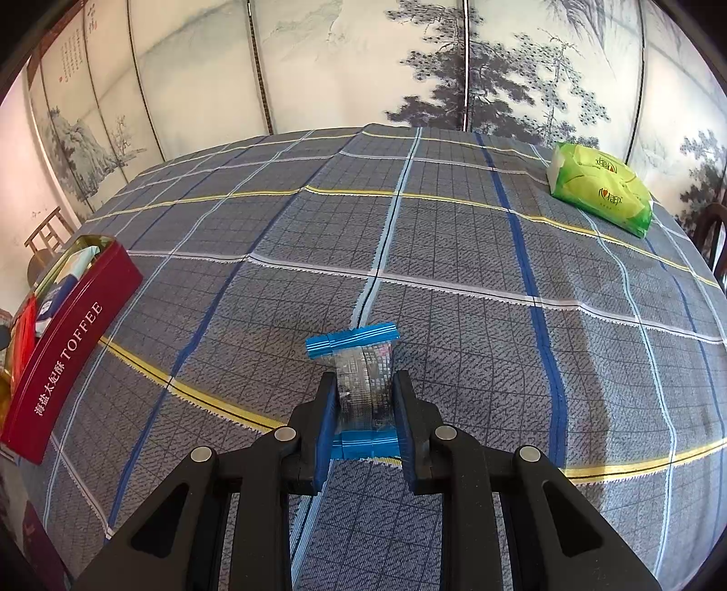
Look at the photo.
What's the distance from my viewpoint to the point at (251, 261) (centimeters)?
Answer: Maybe 20.0cm.
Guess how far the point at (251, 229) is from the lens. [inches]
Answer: Around 9.2in.
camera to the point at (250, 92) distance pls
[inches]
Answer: 20.8in, roughly.
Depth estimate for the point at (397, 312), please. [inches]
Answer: It's about 6.2in away.
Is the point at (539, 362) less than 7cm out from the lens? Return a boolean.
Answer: false
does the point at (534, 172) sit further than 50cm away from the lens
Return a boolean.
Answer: false
